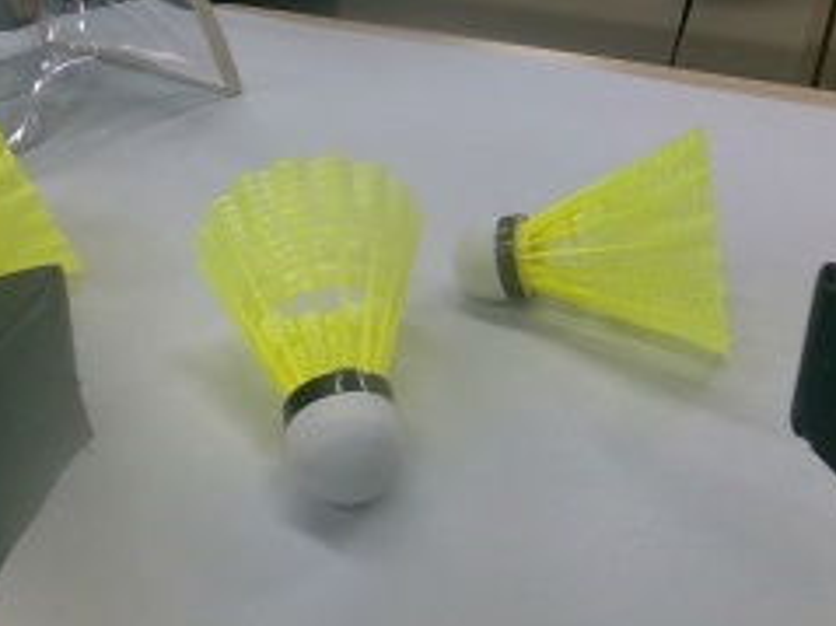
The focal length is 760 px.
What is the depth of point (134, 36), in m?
0.42
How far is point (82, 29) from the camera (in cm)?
39.0
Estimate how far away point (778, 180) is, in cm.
31.9
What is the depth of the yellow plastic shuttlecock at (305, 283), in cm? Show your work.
Actual size ≈ 7.5 cm
Endpoints: (290, 459), (317, 160)
Size in the image = √((317 - 290)² + (459 - 160)²) = 300 px
Distance = focal length × actual size / size in the image = 760 × 7.5 / 300 = 19.0 cm
